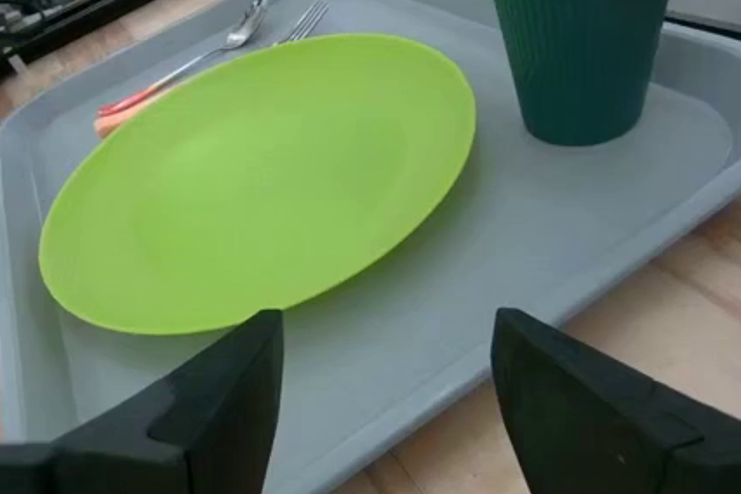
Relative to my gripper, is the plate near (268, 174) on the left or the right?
left
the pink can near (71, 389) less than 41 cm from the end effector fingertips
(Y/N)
not in the image
